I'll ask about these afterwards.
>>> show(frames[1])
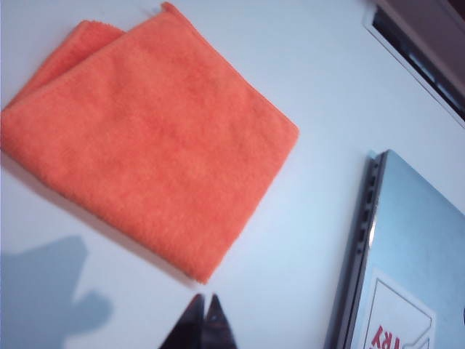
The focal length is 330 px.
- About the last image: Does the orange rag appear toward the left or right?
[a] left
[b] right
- a
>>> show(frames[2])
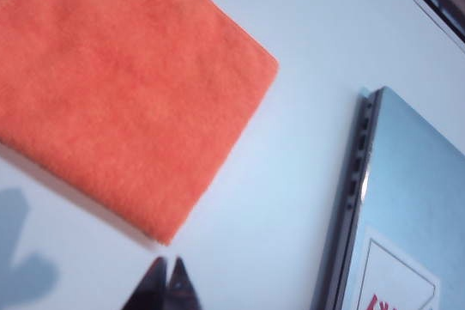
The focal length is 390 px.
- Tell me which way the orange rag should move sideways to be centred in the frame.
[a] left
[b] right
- b
